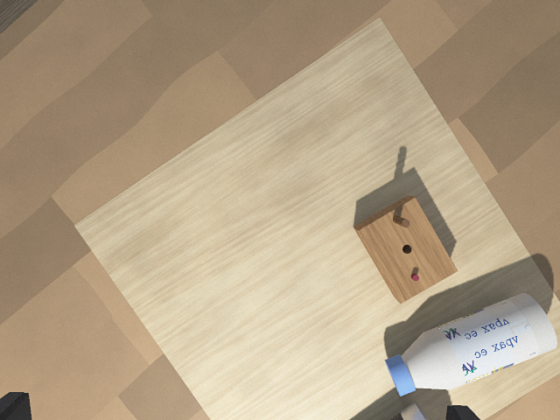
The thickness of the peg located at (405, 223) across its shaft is 0.6 centimeters.
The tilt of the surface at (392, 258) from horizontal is 0°.
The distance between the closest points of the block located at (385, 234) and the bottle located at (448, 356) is 3.2 centimeters.
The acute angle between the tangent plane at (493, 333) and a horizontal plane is 34°.
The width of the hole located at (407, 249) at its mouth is 0.8 centimeters.
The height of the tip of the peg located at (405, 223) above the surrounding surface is 2.9 centimeters.
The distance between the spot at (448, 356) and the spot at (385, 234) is 10.4 centimeters.
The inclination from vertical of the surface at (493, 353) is 88°.
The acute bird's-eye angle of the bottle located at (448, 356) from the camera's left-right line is 23°.
